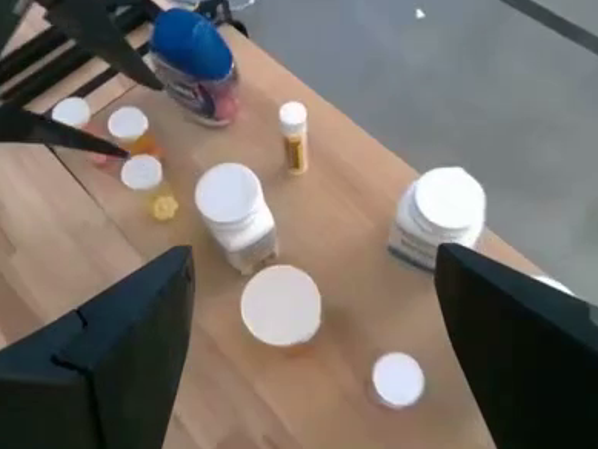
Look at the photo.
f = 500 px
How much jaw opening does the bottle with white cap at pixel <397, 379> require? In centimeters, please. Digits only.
2.6

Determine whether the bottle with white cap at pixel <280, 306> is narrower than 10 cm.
Yes.

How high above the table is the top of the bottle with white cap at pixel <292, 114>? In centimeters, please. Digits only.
22.5

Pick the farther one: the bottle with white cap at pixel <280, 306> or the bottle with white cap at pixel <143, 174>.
bottle with white cap at pixel <143, 174>

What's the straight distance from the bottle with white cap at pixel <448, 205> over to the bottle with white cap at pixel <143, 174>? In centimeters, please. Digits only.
19.5

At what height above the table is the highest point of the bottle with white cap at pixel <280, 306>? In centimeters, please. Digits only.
21.8

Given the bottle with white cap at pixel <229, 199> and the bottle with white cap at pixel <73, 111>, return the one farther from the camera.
bottle with white cap at pixel <73, 111>

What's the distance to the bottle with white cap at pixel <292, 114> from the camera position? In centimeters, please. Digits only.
32.5

